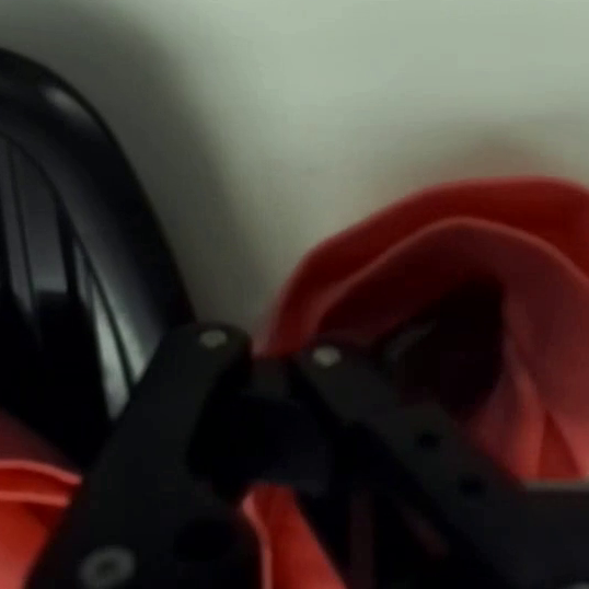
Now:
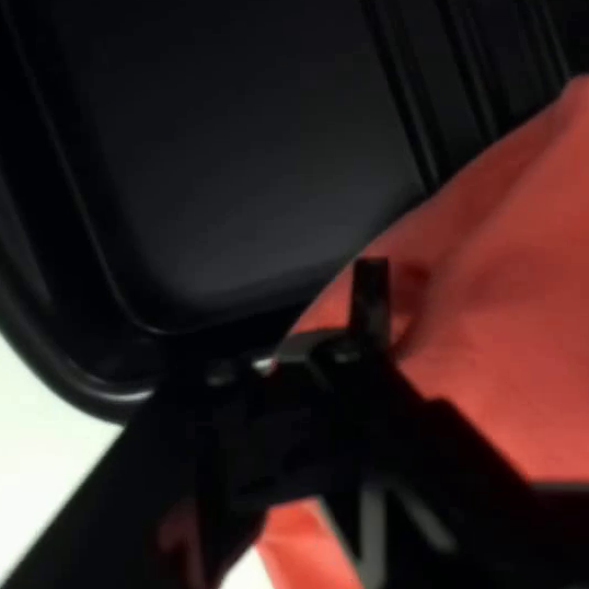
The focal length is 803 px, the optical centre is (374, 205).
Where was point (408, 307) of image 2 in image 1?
moved
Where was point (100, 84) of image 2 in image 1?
out of view
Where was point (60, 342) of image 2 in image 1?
out of view
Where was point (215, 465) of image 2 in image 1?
on the gripper
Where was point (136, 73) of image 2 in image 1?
out of view
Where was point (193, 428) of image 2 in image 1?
on the gripper
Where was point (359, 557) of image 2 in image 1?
on the gripper
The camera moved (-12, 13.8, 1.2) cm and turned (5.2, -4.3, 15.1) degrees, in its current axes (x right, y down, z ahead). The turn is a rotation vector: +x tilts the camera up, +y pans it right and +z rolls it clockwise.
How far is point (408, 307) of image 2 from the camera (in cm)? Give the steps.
Match in image 1: it moved, so can't triangulate
Depth ≈ 17.1 cm
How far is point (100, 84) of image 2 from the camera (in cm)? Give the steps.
Match in image 1: out of view, so can't triangulate
Depth ≈ 22.4 cm
